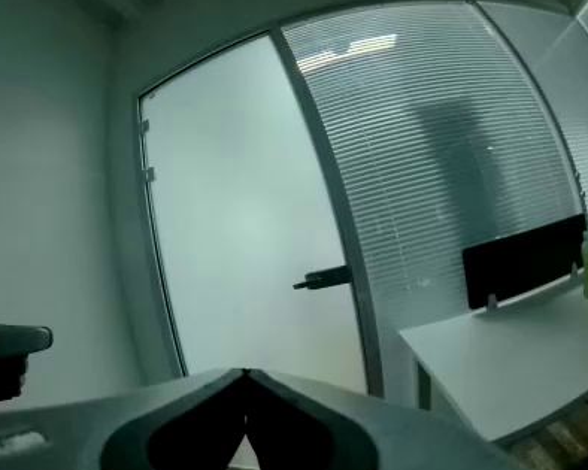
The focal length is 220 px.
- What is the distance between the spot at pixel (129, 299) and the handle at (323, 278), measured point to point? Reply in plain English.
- The segment joining the spot at pixel (129, 299) and the handle at (323, 278) has a length of 1.019 metres.
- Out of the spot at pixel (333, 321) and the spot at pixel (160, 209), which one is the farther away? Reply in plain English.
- Comparing the spot at pixel (160, 209) and the spot at pixel (333, 321), the more distant object is the spot at pixel (160, 209).
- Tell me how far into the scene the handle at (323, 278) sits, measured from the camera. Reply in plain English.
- In this image, the depth of the handle at (323, 278) is roughly 0.871 metres.
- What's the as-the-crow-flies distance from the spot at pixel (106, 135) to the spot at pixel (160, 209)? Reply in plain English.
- In the real scene, the spot at pixel (106, 135) and the spot at pixel (160, 209) are separated by 0.742 metres, point to point.
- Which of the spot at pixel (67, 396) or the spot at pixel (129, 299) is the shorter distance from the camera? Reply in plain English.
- The nearer to the camera, of the spot at pixel (67, 396) and the spot at pixel (129, 299), is the spot at pixel (67, 396).
